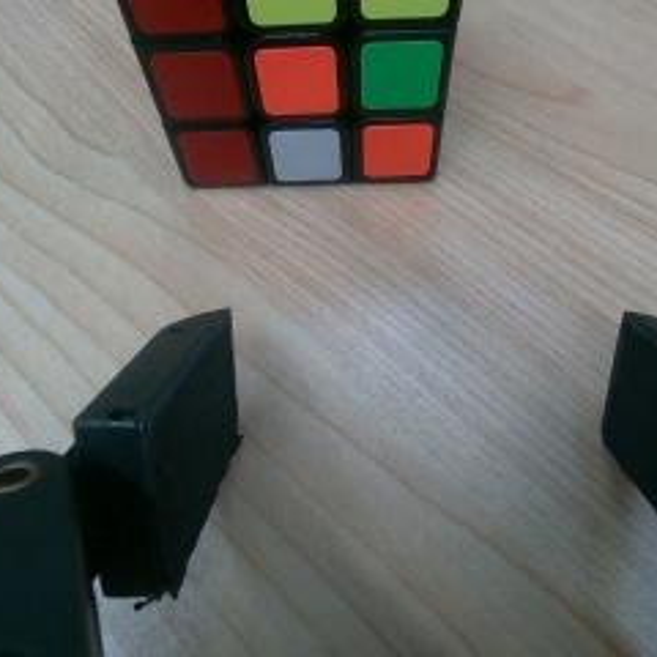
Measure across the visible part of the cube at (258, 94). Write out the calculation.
True size: about 4.8 cm
Endpoints: (154, 94), (444, 94)
Size in pixels = 444 - 154 = 290 px
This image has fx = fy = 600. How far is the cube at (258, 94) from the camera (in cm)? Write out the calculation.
Depth = focal length * true size / size in pixels = 600 * 4.8 / 290 = 9.9 cm
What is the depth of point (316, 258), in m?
0.123
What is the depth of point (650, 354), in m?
0.080
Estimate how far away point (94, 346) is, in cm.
11.4
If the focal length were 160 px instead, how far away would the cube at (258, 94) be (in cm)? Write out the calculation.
Depth = focal length * true size / size in pixels = 160 * 4.8 / 290 = 2.6 cm
